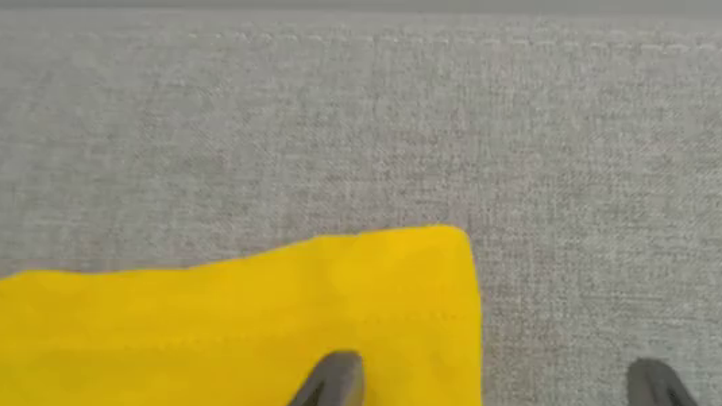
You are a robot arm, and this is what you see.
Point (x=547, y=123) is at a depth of 15.0 cm.
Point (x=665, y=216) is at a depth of 14.2 cm.
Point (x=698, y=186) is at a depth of 14.3 cm.
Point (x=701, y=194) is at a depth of 14.2 cm.
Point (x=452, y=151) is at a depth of 15.0 cm.
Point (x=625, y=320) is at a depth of 13.4 cm.
